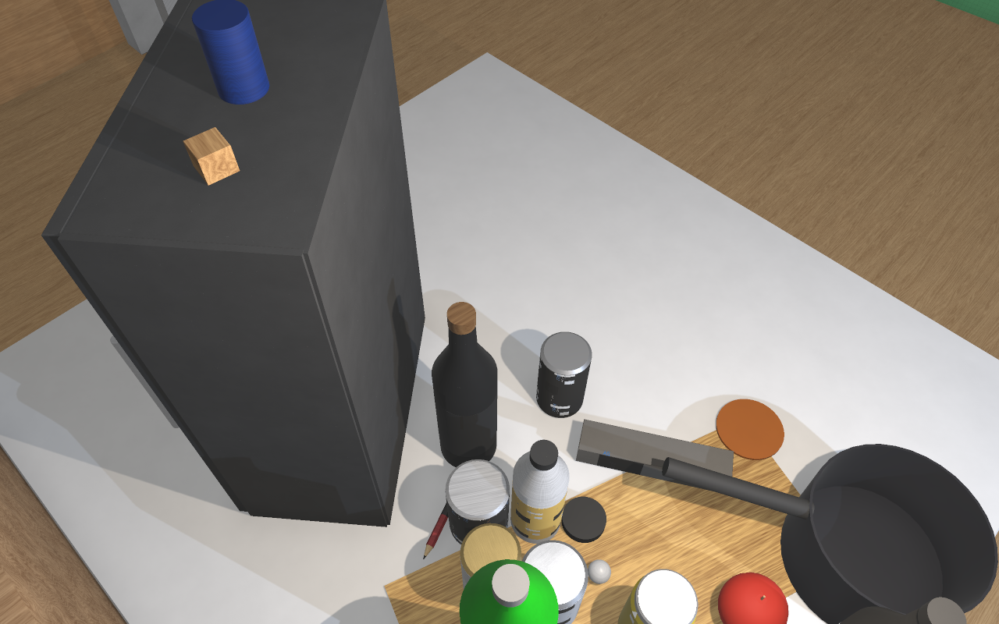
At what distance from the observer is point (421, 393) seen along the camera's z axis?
106.9 cm

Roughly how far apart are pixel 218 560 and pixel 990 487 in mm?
992

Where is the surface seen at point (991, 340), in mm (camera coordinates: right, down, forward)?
(1237, 72, 1906)

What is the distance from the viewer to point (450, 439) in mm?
940

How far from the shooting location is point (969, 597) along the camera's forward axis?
2.720 feet

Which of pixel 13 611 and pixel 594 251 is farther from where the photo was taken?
pixel 594 251

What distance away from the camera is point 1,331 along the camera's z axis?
1.898m

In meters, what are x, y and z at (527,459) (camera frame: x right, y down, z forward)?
(0.030, 0.161, 0.832)

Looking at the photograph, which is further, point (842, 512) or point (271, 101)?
point (842, 512)

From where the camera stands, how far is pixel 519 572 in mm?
613

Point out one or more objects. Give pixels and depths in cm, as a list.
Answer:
- bottle (465,391): 84.4 cm
- ball (599,572): 89.5 cm

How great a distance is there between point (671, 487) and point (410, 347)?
1.278 feet

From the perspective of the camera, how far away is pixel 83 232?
0.539 meters

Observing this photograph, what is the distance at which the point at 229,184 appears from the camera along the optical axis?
568mm

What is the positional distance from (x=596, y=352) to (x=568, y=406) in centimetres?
12.6

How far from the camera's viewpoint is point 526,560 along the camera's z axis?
819 millimetres

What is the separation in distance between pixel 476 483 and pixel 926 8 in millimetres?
2791

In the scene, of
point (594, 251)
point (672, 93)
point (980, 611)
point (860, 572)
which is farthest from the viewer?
point (672, 93)
